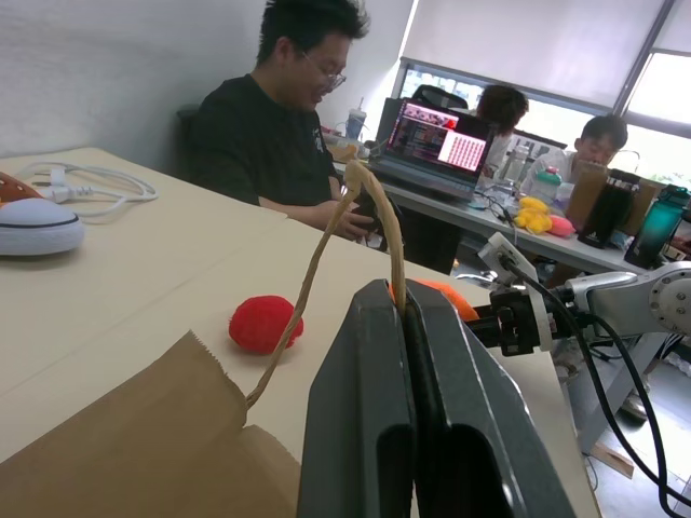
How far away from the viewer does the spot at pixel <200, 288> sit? 0.451 m
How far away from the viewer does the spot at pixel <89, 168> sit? 0.662 m
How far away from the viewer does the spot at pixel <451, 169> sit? 1.312 m
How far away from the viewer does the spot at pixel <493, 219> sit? 1.145 m
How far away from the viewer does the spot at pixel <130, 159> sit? 0.878 m
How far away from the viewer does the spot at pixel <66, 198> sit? 0.552 m
